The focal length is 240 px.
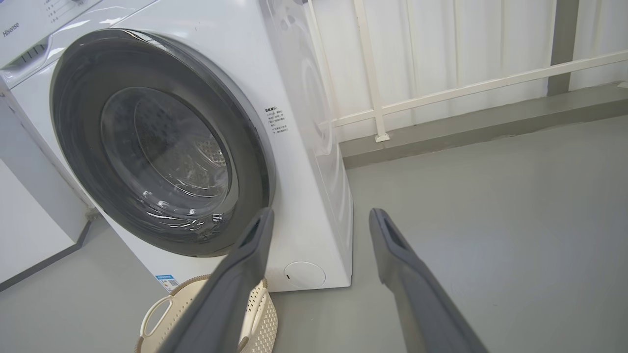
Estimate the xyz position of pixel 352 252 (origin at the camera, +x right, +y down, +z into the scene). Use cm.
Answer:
(11.8, 23.3, 74.6)

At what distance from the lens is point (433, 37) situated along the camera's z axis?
1.081 metres

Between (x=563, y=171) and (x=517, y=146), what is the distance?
26.3 cm

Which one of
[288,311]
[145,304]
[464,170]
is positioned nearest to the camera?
[288,311]

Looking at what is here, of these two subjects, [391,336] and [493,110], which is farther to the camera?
[493,110]

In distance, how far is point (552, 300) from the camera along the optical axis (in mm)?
449

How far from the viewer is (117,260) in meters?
1.093

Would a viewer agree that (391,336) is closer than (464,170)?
Yes

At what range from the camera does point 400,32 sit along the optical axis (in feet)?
3.584

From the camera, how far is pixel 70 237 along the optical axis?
1.235m

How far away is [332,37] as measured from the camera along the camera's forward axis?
3.703ft

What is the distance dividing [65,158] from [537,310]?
98.7 centimetres

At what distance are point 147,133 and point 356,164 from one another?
0.955 meters

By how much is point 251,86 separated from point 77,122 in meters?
0.355

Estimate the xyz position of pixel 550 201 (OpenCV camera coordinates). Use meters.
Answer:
(0.689, 0.070, 0.675)

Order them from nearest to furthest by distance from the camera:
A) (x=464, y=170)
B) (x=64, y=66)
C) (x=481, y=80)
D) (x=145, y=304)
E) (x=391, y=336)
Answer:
(x=64, y=66), (x=391, y=336), (x=145, y=304), (x=464, y=170), (x=481, y=80)

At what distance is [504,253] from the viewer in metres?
0.579

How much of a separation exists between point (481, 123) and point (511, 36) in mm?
404

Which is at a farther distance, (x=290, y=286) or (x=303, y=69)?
(x=290, y=286)

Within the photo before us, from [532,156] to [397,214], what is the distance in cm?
59.4

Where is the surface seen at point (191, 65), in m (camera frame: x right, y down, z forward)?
(-0.196, -0.178, 0.372)

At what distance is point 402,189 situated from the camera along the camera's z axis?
97.5cm

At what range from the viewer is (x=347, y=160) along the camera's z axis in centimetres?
123.6
